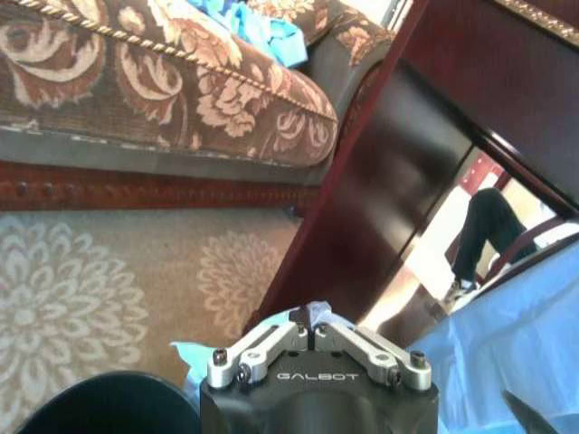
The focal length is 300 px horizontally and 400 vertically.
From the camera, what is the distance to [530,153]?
0.465 meters

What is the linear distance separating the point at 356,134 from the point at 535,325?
0.390 metres

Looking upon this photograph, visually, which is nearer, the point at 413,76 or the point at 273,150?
the point at 413,76

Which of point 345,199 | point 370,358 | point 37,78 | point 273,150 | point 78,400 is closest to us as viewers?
point 370,358

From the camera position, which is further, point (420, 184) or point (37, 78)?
point (420, 184)

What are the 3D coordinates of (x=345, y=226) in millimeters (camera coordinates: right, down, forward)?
(145, 12, 820)

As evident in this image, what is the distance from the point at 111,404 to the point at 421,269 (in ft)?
6.017

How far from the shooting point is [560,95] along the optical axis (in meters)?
0.442

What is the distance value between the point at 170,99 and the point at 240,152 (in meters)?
0.237

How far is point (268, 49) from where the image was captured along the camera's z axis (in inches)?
40.81

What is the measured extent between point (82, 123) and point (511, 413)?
781mm

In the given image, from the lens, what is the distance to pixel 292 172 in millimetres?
1199

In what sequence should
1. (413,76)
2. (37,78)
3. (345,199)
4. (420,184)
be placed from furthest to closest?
(420,184) > (345,199) > (413,76) > (37,78)

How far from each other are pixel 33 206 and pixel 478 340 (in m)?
0.891

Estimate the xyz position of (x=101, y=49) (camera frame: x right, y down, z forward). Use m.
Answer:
(-0.341, -0.230, 0.523)

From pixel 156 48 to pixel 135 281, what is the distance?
43.8 centimetres

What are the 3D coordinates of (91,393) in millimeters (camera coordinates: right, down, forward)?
(-249, 160, 362)

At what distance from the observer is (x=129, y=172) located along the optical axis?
755 millimetres

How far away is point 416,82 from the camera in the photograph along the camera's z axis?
67.7cm

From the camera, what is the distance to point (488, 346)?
0.438 meters

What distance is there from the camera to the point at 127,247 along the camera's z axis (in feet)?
2.665

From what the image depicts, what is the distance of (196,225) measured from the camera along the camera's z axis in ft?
3.346

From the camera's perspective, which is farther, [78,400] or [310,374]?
[78,400]
